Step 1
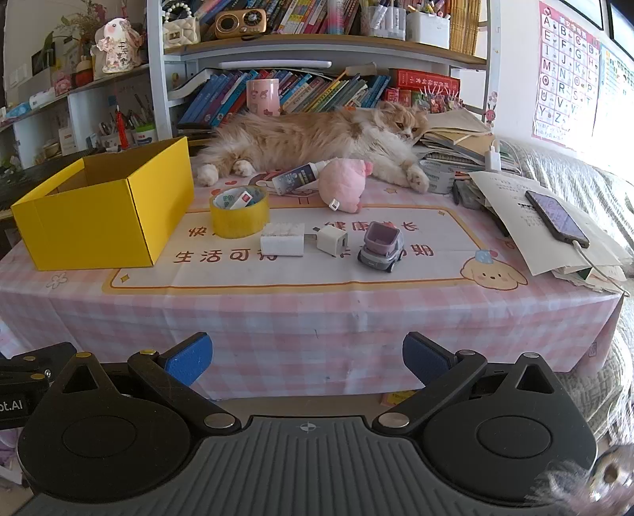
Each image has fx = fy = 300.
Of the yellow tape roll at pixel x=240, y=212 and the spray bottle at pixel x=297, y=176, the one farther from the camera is the spray bottle.
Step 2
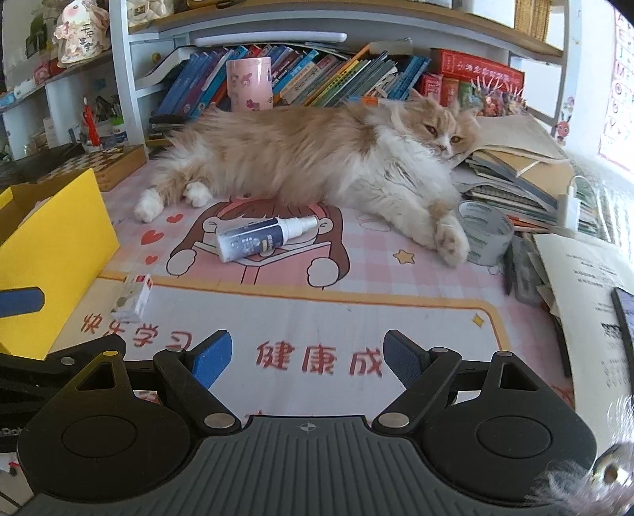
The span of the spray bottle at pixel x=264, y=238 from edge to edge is 3.1 cm.
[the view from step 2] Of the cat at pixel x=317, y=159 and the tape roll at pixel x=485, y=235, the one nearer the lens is the tape roll.
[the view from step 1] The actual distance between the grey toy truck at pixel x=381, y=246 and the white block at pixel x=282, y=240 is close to 11.1 cm.
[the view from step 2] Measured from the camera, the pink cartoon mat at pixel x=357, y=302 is 27.1 cm away.
